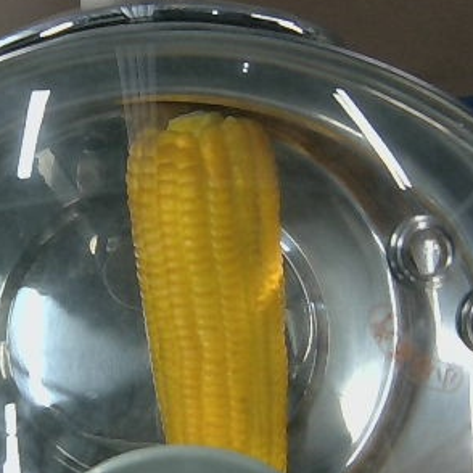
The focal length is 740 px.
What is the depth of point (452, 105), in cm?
18.3
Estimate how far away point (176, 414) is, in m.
0.26
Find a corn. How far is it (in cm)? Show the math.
Pixel: (201, 174)
Opposite edges: (141, 297), (281, 289)
Size in the image = √((281 - 141)² + (297 - 289)²) = 140 px
Real size ≈ 4.7 cm
Depth = focal length · real size / size in the image = 740 · 4.7 / 140 = 24.8 cm
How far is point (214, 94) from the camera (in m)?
0.21
